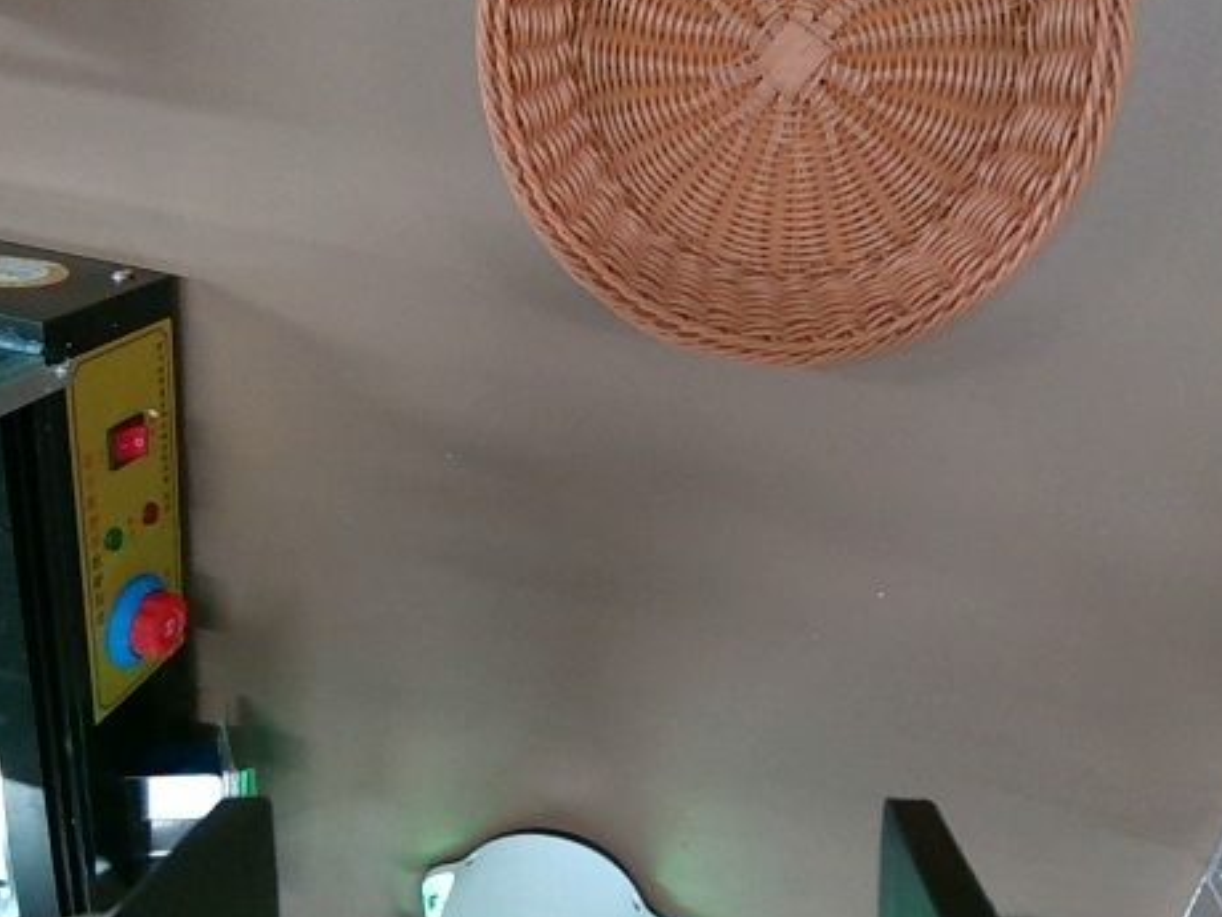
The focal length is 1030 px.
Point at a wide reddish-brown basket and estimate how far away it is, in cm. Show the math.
Location: (800, 73)
Endpoints: (487, 98), (1117, 98)
Span in pixels = 1117 - 487 = 630 px
Actual span ~ 29.0 cm
Depth = focal length * actual span / span in pixels = 1030 * 29.0 / 630 = 47.4 cm
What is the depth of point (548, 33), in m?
0.508
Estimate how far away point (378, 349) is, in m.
0.614
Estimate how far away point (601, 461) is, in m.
0.621
